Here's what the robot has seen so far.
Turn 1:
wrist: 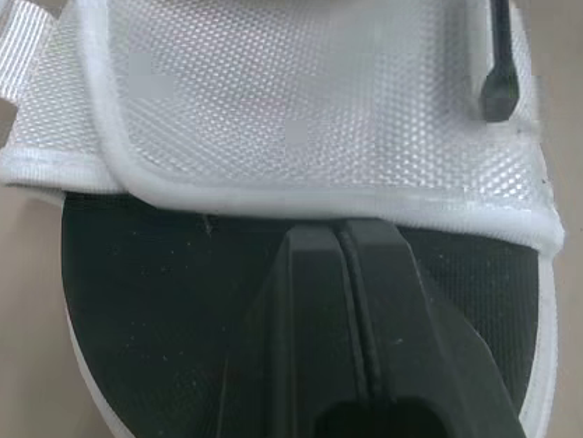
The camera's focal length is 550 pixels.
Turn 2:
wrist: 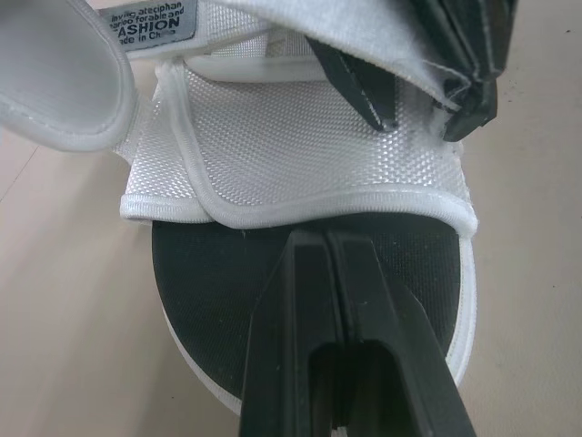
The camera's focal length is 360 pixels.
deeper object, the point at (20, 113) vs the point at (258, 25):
The point at (258, 25).
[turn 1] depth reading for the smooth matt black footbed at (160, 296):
106 mm.
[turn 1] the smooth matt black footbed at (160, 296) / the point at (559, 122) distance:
88 mm.
